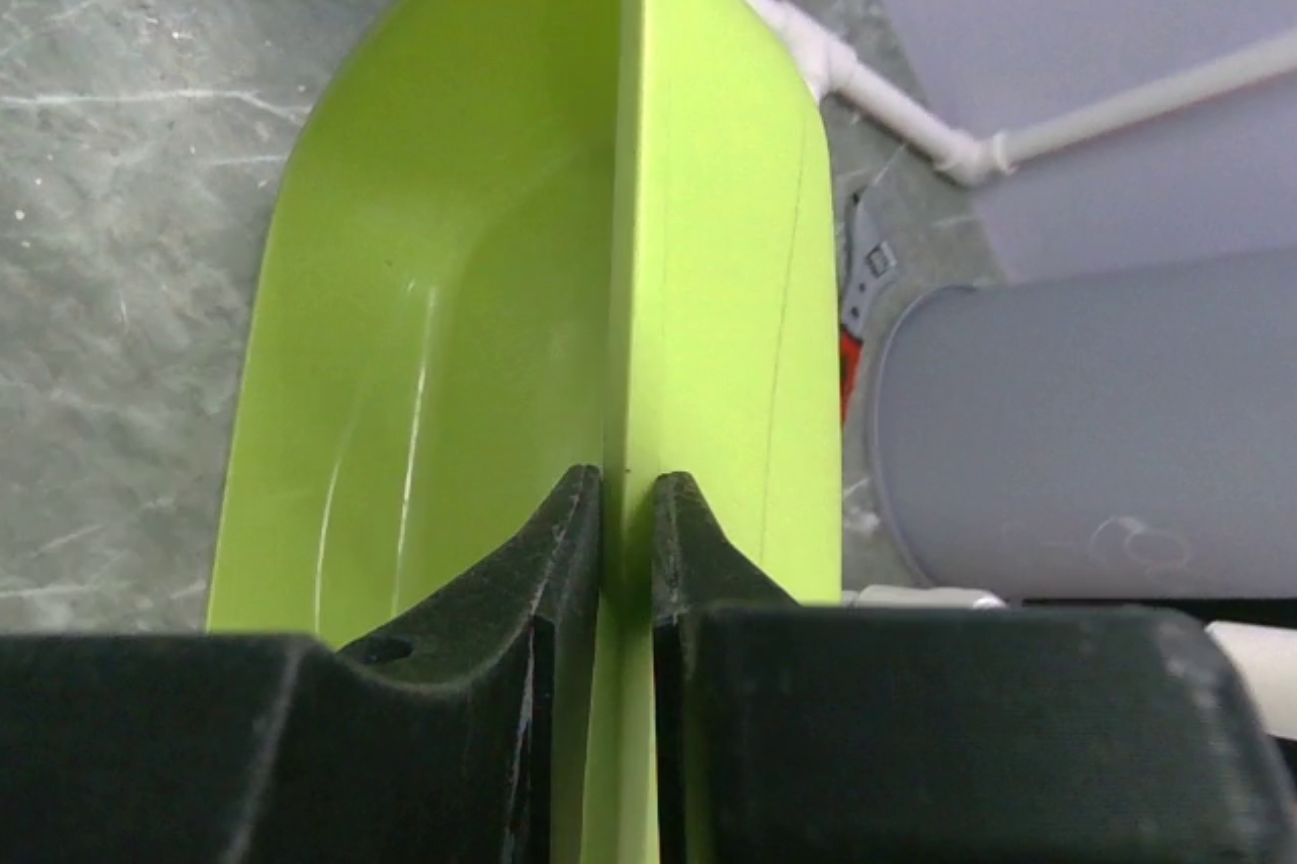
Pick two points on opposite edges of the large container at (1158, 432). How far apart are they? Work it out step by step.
Physical size ≈ 19.3 cm
Opposite edges: (1138, 271), (1180, 596)
Size in pixels = √((1180 - 1138)² + (596 - 271)²) = 328 px
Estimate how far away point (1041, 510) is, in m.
0.524
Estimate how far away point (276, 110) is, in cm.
38.8
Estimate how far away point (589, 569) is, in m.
0.127
